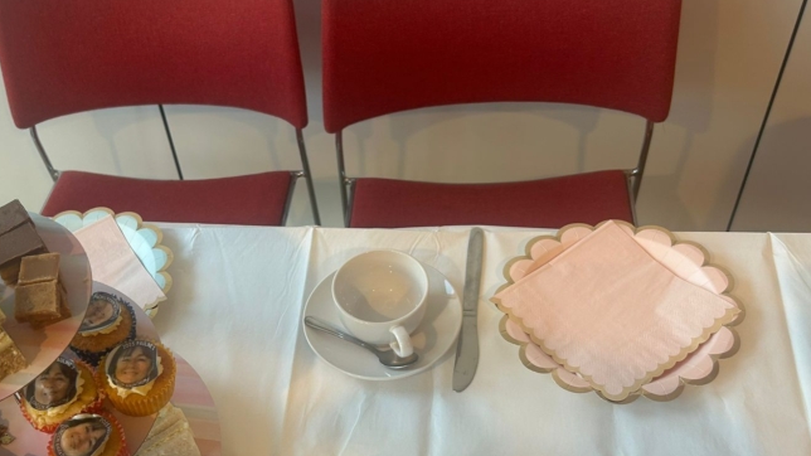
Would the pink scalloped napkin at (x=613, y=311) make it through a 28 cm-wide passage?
yep
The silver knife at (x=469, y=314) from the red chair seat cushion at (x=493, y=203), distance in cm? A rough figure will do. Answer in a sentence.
The 3D distance between the silver knife at (x=469, y=314) and the red chair seat cushion at (x=493, y=203) comes to 43 cm.
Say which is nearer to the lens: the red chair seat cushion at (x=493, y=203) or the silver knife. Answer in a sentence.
Comparing the red chair seat cushion at (x=493, y=203) and the silver knife, the smaller distance from the camera belongs to the silver knife.
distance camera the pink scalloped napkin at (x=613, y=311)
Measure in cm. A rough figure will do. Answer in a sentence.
The camera is separated from the pink scalloped napkin at (x=613, y=311) by 93 cm.
